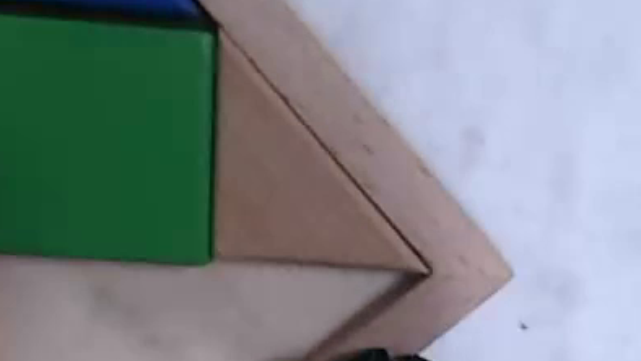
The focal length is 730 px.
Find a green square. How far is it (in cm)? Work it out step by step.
Pixel: (93, 113)
Edges: (89, 257), (94, 22)
Span in pixels = sqrt((94 - 89)^2 + (257 - 22)^2) = 235 px
Real span ≈ 3.7 cm
Depth = focal length * real span / span in pixels = 730 * 3.7 / 235 = 11.5 cm
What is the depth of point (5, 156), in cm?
11.8
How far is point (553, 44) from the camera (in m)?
0.118
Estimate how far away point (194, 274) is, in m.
0.125
